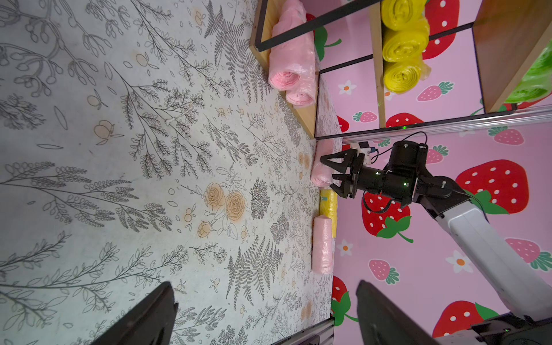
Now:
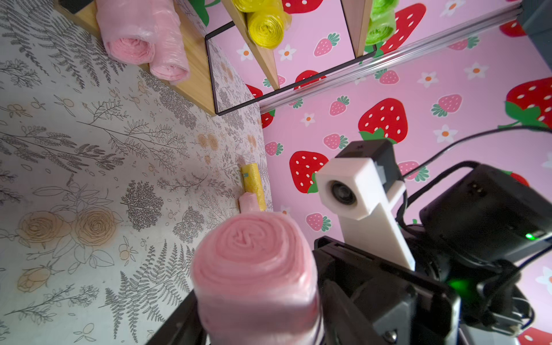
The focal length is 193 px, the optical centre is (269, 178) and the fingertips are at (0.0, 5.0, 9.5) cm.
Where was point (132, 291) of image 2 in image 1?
[241, 265]
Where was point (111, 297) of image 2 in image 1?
[231, 264]
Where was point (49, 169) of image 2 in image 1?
[225, 155]
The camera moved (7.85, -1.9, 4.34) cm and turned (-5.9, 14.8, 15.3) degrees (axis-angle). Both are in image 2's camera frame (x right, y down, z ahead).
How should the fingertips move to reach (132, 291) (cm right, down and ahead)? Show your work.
Same point in image 1: (241, 265)
Lens distortion: small
Without the rotation = (241, 265) rotated by (5.9, -14.8, -15.3) degrees = (212, 257)
Shift in x = 212 - 132 = 80 px
Pixels from centre = 212 - 269 = -57 px
Depth = (focal length · move right - pixels from centre · move ahead) / shift = (193 · 7.85 - (-57) · 4.34) / 80 = (1515.05 - (-247.38)) / 80 = 1762.43 / 80 = 22.0 cm
Right of the camera ≈ -15.6 cm
Down from the camera ≈ 11.9 cm
Offset = (right, down, depth) - fingertips = (-15.6, 11.9, 22.0) - (0.0, 5.0, 9.5) = (-15.6, 6.9, 12.5) cm
Between the fingers? no
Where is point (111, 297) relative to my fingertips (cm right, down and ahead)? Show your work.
Same point in image 1: (231, 264)
Lens distortion: small
Without the rotation = (231, 264) rotated by (5.9, -14.8, -15.3) degrees = (202, 260)
Shift in x = 202 - 111 = 91 px
Pixels from centre = 202 - 269 = -67 px
Depth = (focal length · move right - pixels from centre · move ahead) / shift = (193 · 7.85 - (-67) · 4.34) / 91 = (1515.05 - (-290.78)) / 91 = 1805.83 / 91 = 19.8 cm
Right of the camera ≈ -16.2 cm
Down from the camera ≈ 11.4 cm
Offset = (right, down, depth) - fingertips = (-16.2, 11.4, 19.8) - (0.0, 5.0, 9.5) = (-16.2, 6.4, 10.3) cm
Between the fingers? no
